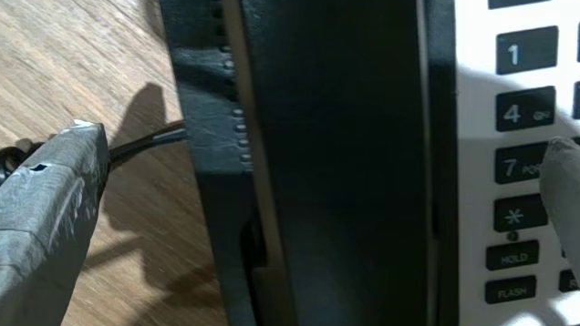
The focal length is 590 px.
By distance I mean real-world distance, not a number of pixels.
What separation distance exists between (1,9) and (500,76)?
0.148m

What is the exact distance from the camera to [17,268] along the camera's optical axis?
0.300 ft

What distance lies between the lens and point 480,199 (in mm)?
155

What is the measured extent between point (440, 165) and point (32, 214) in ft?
0.314

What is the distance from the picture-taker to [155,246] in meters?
0.209

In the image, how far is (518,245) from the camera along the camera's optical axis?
16.4 centimetres

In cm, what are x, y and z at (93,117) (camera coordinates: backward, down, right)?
(-19.4, -1.5, -6.5)

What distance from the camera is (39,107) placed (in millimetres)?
192

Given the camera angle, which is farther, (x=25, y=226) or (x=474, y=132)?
(x=474, y=132)

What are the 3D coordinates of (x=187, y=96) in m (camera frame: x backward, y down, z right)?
(-0.147, -0.017, -0.026)

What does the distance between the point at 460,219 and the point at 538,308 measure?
4.7 centimetres

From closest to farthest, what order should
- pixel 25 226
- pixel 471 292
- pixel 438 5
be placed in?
pixel 25 226, pixel 438 5, pixel 471 292

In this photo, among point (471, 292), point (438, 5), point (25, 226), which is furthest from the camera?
point (471, 292)

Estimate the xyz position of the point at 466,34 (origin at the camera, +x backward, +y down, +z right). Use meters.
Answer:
(-0.132, -0.028, 0.039)

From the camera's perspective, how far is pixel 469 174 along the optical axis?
0.151 metres

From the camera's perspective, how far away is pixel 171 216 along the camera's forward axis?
0.204 m

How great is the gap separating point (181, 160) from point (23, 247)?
10.2 cm

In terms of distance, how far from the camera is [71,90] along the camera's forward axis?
19.2 centimetres

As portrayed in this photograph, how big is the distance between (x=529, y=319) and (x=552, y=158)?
0.069 m

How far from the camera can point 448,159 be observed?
0.148m

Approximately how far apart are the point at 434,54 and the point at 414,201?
3.5 cm
